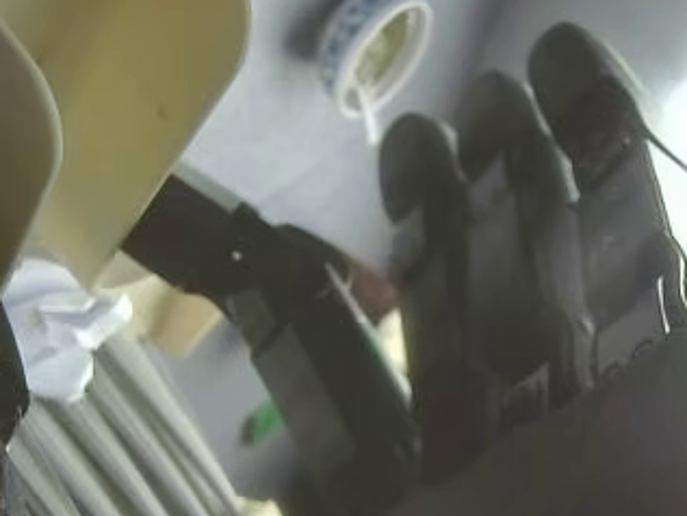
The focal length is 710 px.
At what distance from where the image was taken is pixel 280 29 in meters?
0.225

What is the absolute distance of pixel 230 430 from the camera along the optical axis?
0.460 metres

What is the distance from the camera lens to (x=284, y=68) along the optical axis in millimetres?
241

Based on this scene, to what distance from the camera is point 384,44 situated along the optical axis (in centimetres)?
24.3

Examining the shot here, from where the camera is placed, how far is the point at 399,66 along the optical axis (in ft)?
0.837

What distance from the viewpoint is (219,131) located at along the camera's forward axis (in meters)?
0.236

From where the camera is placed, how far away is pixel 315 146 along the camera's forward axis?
29.0 centimetres

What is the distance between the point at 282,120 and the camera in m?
0.262
